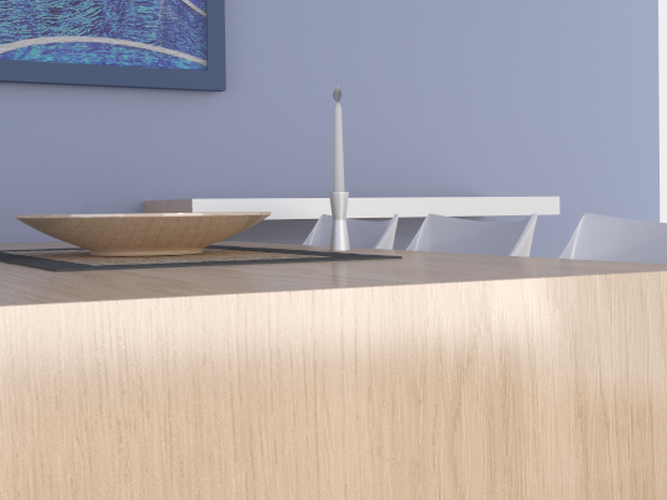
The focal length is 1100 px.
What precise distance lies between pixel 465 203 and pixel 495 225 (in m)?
1.03

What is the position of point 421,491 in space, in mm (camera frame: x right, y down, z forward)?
(102, 280, 1271)

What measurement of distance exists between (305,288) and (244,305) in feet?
0.25

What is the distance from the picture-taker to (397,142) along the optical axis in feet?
12.9

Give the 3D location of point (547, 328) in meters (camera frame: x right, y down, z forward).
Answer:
(0.27, 0.10, 1.35)

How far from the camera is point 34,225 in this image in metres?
2.10

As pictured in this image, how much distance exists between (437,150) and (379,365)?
9.26ft

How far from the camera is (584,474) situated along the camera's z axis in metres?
1.38

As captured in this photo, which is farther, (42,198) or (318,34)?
(318,34)

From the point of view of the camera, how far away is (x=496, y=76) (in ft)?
13.5

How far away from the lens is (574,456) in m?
1.37

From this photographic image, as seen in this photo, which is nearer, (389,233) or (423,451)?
(423,451)

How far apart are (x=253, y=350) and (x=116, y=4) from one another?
2.45 meters

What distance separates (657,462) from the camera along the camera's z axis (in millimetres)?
1433

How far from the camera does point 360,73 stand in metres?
3.85

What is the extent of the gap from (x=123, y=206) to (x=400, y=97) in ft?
3.54

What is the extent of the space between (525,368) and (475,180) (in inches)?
110

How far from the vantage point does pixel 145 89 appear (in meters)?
3.51

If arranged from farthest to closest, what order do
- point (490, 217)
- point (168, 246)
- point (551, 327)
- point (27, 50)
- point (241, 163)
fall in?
point (490, 217) → point (241, 163) → point (27, 50) → point (168, 246) → point (551, 327)

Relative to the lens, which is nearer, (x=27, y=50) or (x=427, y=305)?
(x=427, y=305)

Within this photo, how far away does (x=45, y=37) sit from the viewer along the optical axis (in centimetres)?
331

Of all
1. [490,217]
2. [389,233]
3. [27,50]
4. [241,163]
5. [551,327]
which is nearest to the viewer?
[551,327]

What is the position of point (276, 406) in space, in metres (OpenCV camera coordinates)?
(-0.06, 0.17, 1.19)
